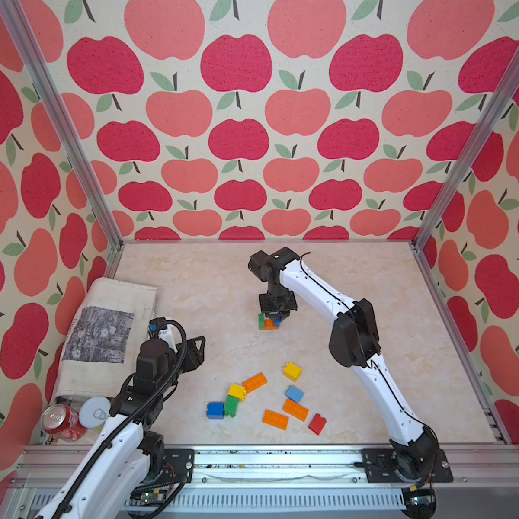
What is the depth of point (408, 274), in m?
1.139
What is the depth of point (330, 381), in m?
0.890
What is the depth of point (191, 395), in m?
0.871
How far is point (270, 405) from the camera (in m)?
0.844
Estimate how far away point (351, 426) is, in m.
0.812
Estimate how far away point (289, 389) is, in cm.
86.7
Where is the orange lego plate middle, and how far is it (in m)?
(291, 407), 0.834 m
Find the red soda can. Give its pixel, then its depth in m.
(68, 421), 0.730 m
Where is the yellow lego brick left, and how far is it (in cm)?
(238, 391), 84.4 cm
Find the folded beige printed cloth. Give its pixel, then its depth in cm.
(107, 327), 92.7 cm
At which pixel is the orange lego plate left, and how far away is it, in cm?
(257, 382), 88.0 cm
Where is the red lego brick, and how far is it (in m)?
(317, 424), 0.806 m
